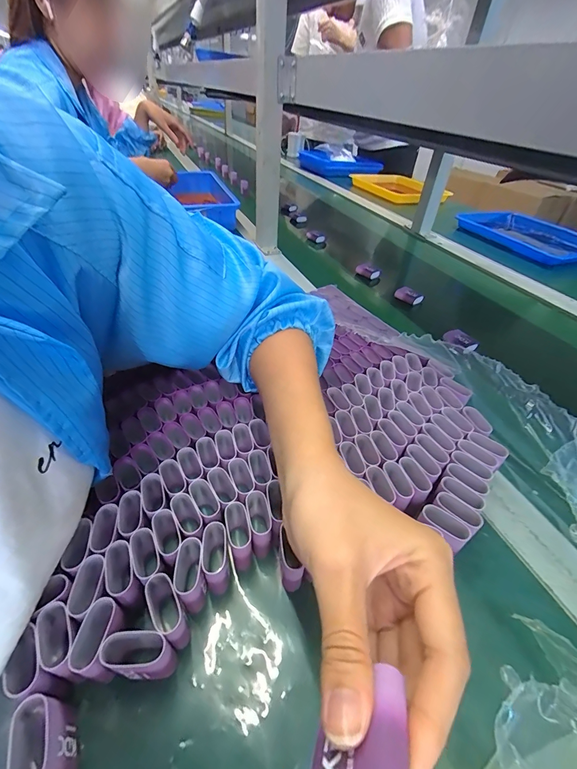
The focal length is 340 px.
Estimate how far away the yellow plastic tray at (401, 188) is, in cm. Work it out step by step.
Edges: (350, 177), (444, 201)
Actual size ≈ 36.1 cm
Size in pixels = √((444 - 350)² + (201 - 177)²) = 97 px
Depth = focal length · actual size / size in pixels = 340 · 36.1 / 97 = 126.5 cm
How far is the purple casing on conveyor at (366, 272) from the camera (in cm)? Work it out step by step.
Edges: (356, 267), (379, 277)
Actual size ≈ 5.1 cm
Size in pixels = √((379 - 356)² + (277 - 267)²) = 25 px
Depth = focal length · actual size / size in pixels = 340 · 5.1 / 25 = 69.4 cm
